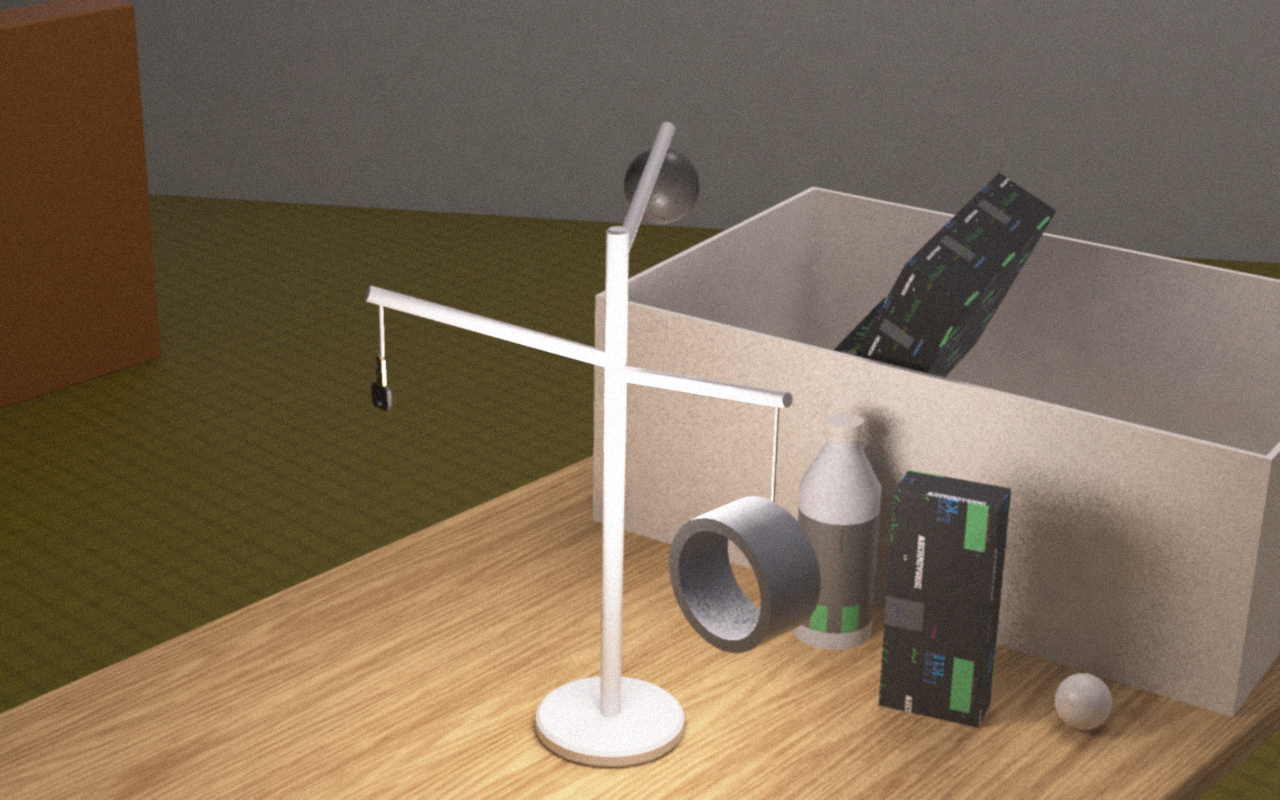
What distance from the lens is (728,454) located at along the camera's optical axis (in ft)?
5.892

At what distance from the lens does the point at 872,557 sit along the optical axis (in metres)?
1.678

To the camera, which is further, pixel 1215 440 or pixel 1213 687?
pixel 1215 440

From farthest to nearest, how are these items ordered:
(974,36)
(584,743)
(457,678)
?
(974,36), (457,678), (584,743)

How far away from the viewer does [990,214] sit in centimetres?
172.5

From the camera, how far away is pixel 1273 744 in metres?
2.723

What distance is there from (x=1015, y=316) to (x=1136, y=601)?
0.486 metres

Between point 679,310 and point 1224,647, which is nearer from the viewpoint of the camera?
point 1224,647

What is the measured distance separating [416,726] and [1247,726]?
63.9 centimetres

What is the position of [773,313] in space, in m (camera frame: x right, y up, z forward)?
(0.136, 0.088, 2.109)

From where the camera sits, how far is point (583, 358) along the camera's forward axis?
57.01 inches

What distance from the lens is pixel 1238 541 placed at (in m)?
1.559

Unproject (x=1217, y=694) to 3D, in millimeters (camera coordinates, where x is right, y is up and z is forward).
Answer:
(449, -229, 1611)

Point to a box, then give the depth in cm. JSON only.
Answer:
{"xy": [943, 596], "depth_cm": 155.8}

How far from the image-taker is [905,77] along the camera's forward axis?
447.7 centimetres

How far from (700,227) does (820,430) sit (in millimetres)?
2966

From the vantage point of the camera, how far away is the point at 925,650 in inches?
62.25

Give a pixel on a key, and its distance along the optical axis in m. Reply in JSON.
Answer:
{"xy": [380, 387], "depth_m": 1.421}

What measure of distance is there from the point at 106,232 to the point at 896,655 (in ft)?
8.105
